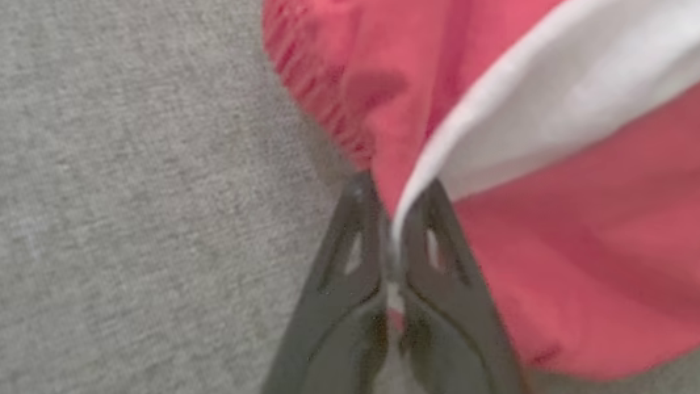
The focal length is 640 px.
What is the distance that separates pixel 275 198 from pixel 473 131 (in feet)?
0.138

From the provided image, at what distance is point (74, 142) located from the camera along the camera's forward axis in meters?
0.114

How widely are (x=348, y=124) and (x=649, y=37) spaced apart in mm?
49

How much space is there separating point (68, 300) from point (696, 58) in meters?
0.106

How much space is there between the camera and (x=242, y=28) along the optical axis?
0.439ft

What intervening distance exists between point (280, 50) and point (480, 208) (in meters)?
0.044

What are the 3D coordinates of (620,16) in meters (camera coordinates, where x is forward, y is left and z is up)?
(0.092, -0.041, 0.027)

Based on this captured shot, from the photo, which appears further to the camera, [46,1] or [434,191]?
[46,1]

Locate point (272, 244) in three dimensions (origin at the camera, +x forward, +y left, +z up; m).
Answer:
(0.119, 0.014, -0.008)

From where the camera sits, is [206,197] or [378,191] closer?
[378,191]

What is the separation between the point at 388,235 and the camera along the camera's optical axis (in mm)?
91

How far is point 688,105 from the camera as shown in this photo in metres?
0.101

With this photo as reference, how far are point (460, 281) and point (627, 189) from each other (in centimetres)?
4.3

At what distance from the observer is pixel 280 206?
0.400ft

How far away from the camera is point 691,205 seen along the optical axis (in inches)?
4.34

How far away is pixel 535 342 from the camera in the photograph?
0.358 ft

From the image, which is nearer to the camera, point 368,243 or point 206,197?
point 368,243

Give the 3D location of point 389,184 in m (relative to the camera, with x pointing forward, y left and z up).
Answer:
(0.096, -0.006, 0.002)

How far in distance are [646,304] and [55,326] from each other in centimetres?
10.2

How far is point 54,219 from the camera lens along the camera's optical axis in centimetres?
10.9

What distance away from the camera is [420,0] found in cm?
9.4
